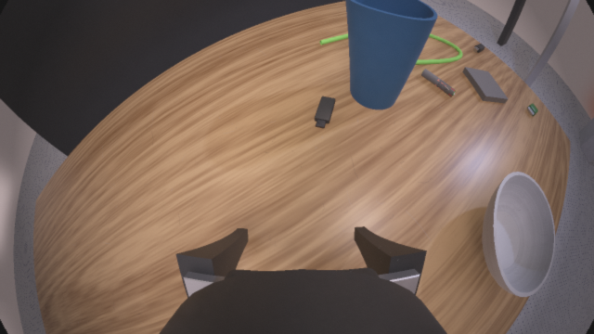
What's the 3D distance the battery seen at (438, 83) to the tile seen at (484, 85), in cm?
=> Approx. 8.7cm.
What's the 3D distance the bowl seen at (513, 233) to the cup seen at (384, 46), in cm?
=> Approx. 19.6cm.
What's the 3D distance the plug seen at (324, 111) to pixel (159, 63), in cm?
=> Approx. 47.5cm.
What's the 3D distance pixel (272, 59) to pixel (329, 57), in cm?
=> Approx. 7.0cm.
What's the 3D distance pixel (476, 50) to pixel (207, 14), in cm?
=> Approx. 56.5cm.
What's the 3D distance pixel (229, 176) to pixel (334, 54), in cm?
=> Approx. 18.7cm.
